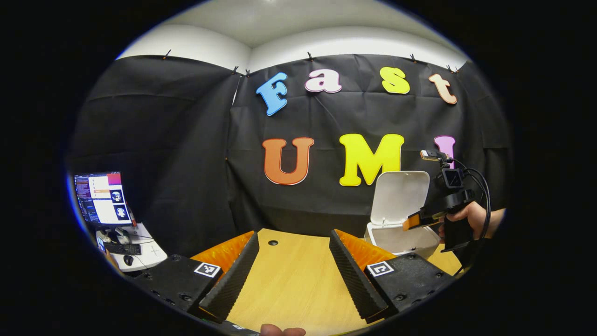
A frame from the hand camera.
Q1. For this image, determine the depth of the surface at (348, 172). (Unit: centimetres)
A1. 73.1 cm

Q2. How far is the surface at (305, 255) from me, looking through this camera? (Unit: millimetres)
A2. 576 mm

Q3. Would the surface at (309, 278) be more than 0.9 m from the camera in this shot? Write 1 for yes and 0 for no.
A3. 0

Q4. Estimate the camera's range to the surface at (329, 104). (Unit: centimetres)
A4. 72.6 cm

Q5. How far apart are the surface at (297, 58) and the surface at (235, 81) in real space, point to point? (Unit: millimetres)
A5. 500 mm

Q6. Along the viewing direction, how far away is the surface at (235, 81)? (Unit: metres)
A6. 0.859 m

